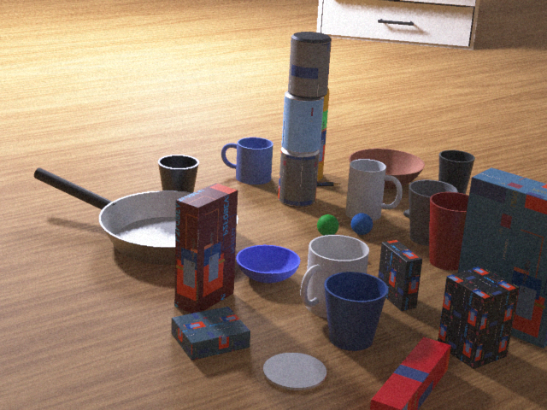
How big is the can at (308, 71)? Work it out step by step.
Actual span ≈ 12.1 cm
Edges: (307, 98), (311, 32)
Apparent span = sqrt((311 - 307)^2 + (98 - 32)^2) = 66 px
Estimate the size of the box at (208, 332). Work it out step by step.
Actual span ≈ 9.9 cm
Edges: (176, 339), (245, 326)
Apparent span = sqrt((245 - 176)^2 + (339 - 326)^2) = 70 px
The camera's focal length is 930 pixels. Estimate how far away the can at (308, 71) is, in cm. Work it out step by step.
Depth = focal length * actual span / apparent span = 930 * 12.1 / 66 = 170.5 cm
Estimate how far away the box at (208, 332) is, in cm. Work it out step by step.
Depth = focal length * actual span / apparent span = 930 * 9.9 / 70 = 131.5 cm
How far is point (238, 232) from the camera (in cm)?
167.7
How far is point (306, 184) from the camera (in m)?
1.779
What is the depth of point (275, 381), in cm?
124.0
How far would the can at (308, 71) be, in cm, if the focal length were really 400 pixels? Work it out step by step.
Depth = focal length * actual span / apparent span = 400 * 12.1 / 66 = 73.3 cm
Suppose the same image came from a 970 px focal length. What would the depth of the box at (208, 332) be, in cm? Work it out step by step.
Depth = focal length * actual span / apparent span = 970 * 9.9 / 70 = 137.2 cm
